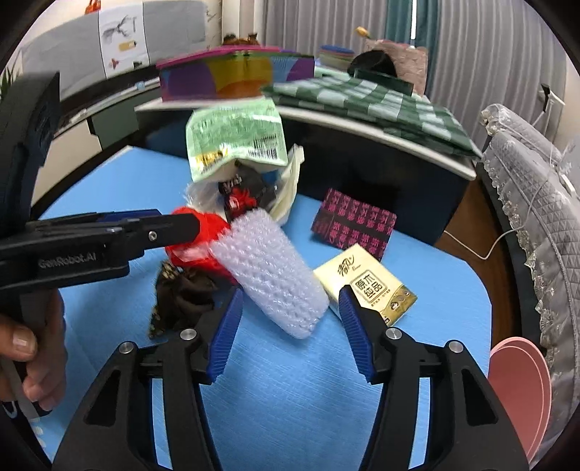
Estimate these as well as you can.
Find which of the spot at (426, 306) and the spot at (190, 287) lies farther from the camera. the spot at (426, 306)
The spot at (153, 381) is it farther from camera than the spot at (341, 249)? (Y/N) N
40 cm — is the spot at (444, 309) closer than that to the camera? (Y/N) Y
Looking at this photo, what's the depth of the spot at (386, 228) (centimetres)? 19.8 cm
